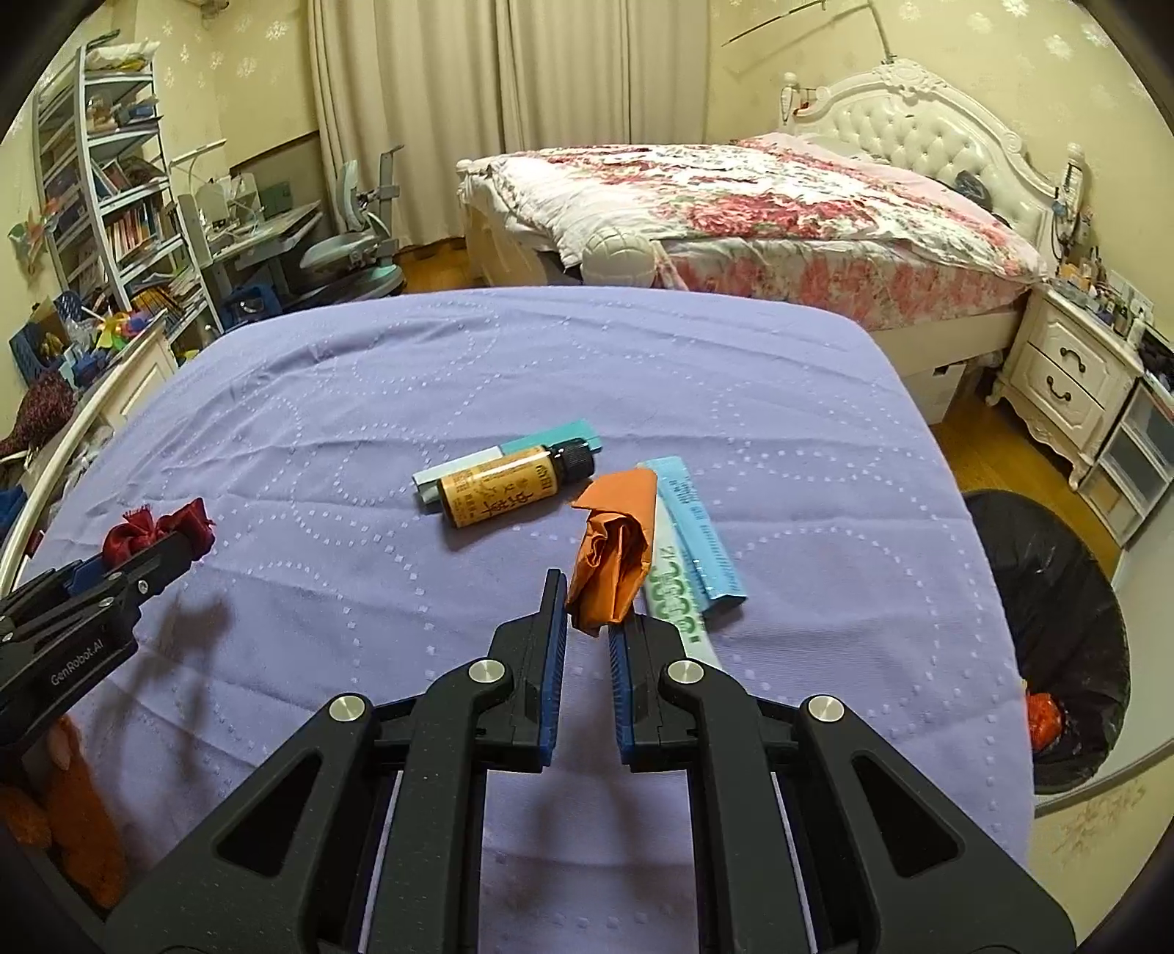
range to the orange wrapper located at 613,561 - 4 inches
